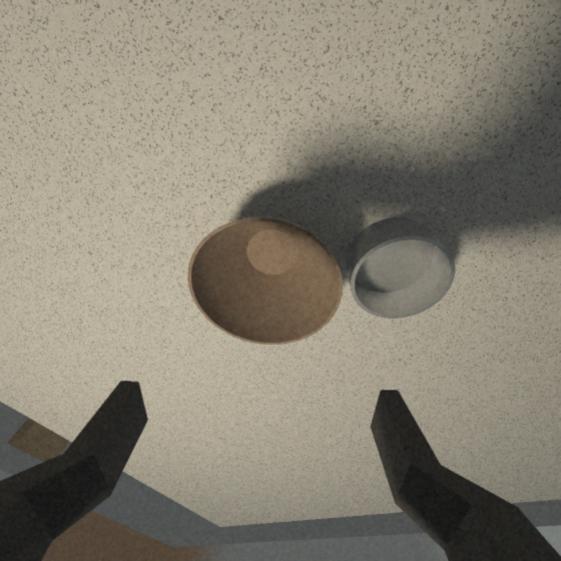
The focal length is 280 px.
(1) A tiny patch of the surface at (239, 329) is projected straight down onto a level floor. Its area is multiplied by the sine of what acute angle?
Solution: 18 degrees.
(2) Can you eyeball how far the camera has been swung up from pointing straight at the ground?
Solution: 35 degrees.
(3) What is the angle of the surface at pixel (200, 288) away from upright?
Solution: 20 degrees.
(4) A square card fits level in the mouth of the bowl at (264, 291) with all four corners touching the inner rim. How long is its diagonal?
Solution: 9.5 cm.
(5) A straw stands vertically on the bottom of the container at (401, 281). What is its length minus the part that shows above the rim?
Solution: 2.8 cm.
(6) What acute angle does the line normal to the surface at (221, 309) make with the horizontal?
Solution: 24 degrees.
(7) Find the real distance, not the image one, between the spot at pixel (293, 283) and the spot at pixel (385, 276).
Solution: 7.4 cm.
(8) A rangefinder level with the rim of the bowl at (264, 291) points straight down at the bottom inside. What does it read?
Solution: 5.1 cm.
